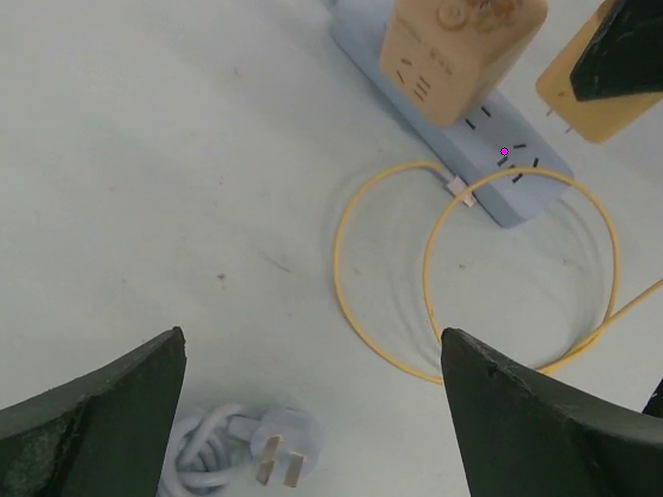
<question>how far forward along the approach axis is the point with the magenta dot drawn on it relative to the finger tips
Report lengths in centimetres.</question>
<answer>14.6</answer>
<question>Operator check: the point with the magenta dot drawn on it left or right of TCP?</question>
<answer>right</answer>
